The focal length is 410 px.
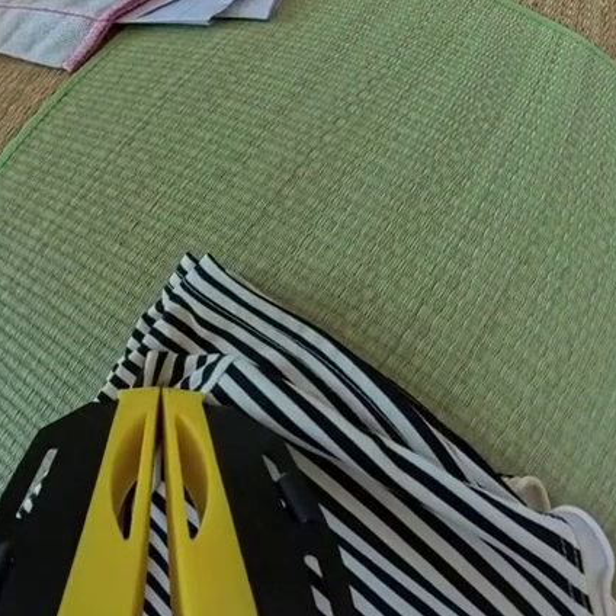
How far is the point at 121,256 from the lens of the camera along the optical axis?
0.847 ft

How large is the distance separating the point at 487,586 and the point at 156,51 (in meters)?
0.473

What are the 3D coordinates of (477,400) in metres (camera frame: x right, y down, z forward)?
(0.098, 0.046, 0.227)

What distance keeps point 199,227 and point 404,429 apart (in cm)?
17.5

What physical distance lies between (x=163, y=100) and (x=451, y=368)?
29.0cm

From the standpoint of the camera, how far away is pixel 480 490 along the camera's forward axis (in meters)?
0.191

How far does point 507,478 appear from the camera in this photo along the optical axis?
206 mm

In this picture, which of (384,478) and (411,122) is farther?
(411,122)

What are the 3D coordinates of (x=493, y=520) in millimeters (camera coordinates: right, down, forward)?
(103, 99, 188)

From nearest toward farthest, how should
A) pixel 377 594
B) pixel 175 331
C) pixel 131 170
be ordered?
1. pixel 377 594
2. pixel 175 331
3. pixel 131 170

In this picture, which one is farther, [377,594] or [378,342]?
[378,342]

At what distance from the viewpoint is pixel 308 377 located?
216mm

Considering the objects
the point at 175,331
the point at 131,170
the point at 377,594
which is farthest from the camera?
the point at 131,170

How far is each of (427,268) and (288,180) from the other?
0.344 ft

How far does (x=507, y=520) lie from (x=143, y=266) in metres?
0.261

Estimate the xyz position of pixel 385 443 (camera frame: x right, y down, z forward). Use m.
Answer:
(0.041, 0.065, 0.199)

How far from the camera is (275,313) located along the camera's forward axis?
0.230 meters

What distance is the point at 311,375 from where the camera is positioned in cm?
21.6

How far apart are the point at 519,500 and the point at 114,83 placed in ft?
1.411

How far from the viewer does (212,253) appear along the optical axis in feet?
0.845

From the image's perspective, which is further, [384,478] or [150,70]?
[150,70]

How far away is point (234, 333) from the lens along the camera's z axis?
8.85 inches

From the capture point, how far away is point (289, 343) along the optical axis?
0.223 metres
